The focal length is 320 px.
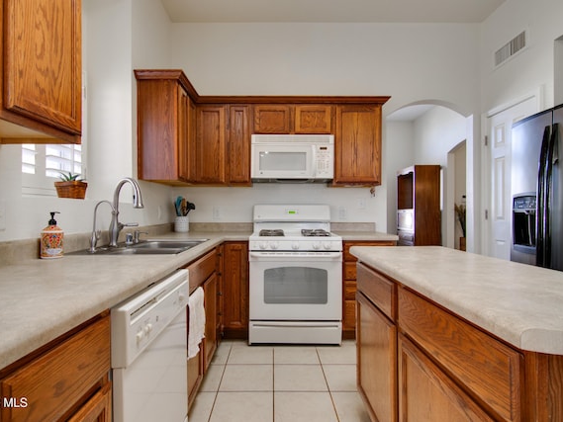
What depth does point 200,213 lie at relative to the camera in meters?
3.30

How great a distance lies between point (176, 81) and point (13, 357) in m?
2.33

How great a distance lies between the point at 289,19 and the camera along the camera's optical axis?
325 centimetres

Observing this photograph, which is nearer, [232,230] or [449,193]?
[232,230]

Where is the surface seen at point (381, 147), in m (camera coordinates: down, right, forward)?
(-0.62, 0.97, 3.09)

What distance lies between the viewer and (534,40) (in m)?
2.74

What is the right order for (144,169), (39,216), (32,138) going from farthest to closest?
(144,169)
(39,216)
(32,138)

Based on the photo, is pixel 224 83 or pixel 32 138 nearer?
pixel 32 138

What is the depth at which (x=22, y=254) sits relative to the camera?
1298 mm

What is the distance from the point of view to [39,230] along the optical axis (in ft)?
4.60

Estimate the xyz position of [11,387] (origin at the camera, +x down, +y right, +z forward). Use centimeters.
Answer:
(29, -45, 51)

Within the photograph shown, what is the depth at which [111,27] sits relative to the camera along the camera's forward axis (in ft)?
7.65

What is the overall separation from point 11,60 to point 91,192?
1.63 m

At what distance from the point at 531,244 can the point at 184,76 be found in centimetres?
277

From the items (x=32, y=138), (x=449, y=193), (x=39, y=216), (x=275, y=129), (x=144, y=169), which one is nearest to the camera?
(x=32, y=138)

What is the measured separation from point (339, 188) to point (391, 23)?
71.8 inches

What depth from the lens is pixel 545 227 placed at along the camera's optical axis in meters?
1.95

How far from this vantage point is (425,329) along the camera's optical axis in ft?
3.21

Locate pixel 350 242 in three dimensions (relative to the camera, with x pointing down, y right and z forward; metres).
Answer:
(0.28, 0.60, 2.76)

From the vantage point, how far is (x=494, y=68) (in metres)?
3.21

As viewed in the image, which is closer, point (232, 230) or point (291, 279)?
point (291, 279)

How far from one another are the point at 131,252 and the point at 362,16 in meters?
3.14

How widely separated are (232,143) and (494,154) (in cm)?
262
